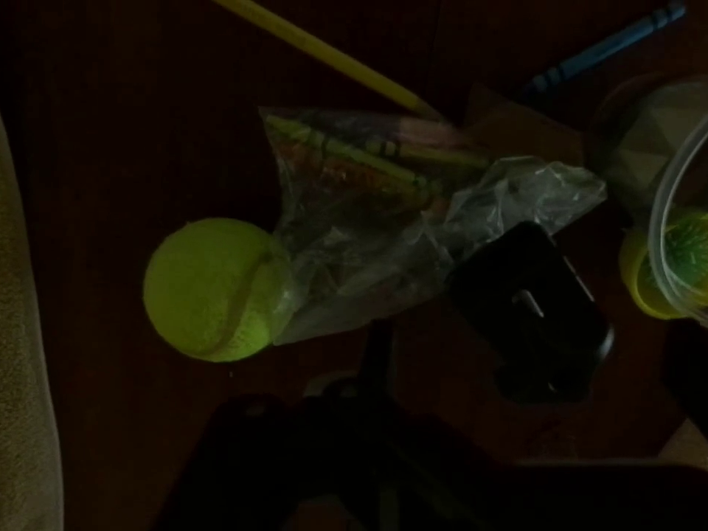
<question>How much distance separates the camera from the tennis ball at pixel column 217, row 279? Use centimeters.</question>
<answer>21.7</answer>
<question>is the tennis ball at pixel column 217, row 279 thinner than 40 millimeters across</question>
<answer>No</answer>
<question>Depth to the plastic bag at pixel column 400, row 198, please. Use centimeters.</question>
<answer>22.2</answer>
